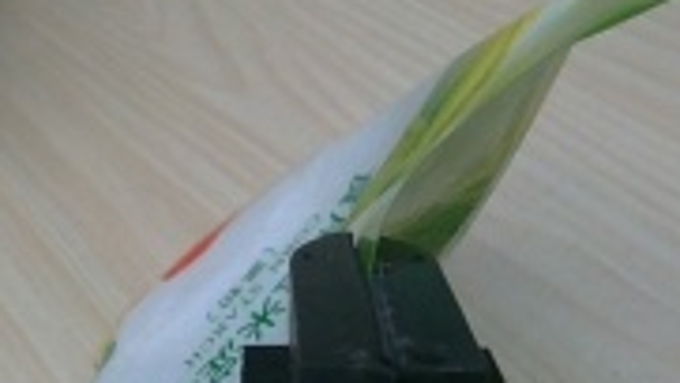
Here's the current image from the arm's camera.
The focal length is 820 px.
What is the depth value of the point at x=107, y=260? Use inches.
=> It's about 12.4in away.
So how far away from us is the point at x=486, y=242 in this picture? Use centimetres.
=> I'd estimate 28.9cm.
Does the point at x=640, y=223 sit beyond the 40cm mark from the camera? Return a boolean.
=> False
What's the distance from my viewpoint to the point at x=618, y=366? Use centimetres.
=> Looks like 25.8cm.
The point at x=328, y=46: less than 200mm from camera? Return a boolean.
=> False
